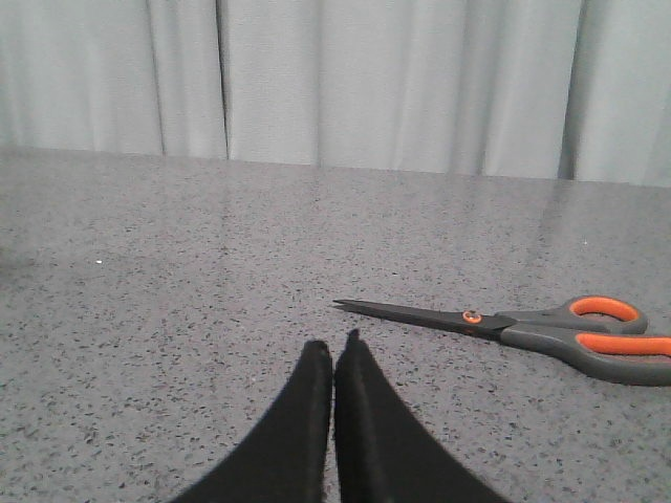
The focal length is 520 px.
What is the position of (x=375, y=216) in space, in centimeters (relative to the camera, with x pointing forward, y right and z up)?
(46.5, 3.6, 1.3)

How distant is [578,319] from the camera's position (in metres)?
0.305

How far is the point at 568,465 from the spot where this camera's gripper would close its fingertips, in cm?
15.2

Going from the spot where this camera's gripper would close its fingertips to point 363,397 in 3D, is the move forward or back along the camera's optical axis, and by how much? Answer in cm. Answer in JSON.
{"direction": "back", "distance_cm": 2.9}

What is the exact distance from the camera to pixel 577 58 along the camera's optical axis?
0.596 metres

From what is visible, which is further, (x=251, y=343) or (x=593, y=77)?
(x=593, y=77)

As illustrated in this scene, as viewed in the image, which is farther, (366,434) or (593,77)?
(593,77)

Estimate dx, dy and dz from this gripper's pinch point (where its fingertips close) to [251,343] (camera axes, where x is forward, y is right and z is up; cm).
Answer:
(15.8, -4.5, -2.7)

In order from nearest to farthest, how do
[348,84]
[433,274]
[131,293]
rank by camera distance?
[131,293] → [433,274] → [348,84]

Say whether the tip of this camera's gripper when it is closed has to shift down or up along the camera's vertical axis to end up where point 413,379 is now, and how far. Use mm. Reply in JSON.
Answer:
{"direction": "down", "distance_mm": 41}

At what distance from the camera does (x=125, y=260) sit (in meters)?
0.351

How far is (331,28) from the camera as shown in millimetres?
567

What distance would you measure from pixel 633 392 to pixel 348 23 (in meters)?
0.449

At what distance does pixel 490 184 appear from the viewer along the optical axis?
57.9cm

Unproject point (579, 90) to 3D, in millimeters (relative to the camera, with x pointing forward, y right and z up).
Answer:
(604, 281, 162)

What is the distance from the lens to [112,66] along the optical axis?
53.9cm

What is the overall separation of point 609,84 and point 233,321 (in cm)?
51.1

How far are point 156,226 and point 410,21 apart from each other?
1.076ft

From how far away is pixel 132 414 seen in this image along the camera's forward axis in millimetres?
222

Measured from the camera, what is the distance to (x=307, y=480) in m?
0.065

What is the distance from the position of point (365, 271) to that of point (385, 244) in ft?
0.174

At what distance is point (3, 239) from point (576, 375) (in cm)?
37.8

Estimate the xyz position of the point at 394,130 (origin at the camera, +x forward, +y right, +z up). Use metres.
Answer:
(0.585, 0.066, 0.114)

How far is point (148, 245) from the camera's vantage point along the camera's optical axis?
37.4cm

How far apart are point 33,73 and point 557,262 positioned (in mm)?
535

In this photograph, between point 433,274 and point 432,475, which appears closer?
point 432,475

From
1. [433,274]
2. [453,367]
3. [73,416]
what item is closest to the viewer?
[73,416]
